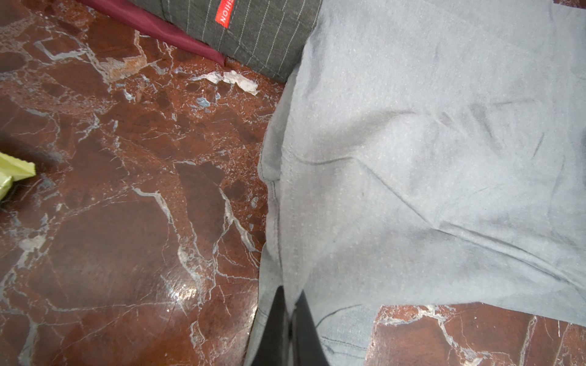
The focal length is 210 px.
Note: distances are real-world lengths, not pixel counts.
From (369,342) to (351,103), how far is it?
193mm

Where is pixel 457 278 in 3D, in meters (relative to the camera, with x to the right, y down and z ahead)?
(0.146, 0.080, 0.182)

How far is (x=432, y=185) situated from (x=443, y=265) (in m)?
0.067

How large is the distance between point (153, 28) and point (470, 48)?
30.7 centimetres

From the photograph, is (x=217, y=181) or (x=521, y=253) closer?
(x=217, y=181)

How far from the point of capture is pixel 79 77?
0.159 meters

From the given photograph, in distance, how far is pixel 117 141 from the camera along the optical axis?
0.159 m

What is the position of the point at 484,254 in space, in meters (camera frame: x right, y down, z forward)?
(0.178, 0.063, 0.190)

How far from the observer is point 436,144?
0.186 metres

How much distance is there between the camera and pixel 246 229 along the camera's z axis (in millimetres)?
169

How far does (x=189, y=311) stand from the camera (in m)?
0.154

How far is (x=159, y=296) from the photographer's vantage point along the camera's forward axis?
0.496ft

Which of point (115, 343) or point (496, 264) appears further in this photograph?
point (496, 264)

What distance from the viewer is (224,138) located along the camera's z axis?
174 mm

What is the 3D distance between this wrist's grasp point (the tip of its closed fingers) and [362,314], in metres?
0.111

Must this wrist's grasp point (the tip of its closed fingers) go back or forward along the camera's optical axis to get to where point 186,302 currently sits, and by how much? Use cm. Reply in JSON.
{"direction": "forward", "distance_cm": 6.0}

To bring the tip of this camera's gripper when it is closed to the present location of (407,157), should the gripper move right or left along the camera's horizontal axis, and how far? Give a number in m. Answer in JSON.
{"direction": "right", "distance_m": 0.099}

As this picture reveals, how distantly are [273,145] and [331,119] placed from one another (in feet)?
0.181

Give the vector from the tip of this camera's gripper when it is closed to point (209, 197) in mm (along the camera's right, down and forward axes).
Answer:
(-66, -39, 72)

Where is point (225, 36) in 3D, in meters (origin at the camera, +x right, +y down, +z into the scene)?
(-0.048, -0.099, 0.149)

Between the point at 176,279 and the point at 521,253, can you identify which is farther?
the point at 521,253

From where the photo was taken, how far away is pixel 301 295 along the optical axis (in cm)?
8.5

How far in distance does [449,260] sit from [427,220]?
4.0cm

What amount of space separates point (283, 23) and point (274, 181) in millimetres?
107

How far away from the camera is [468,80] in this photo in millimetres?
213
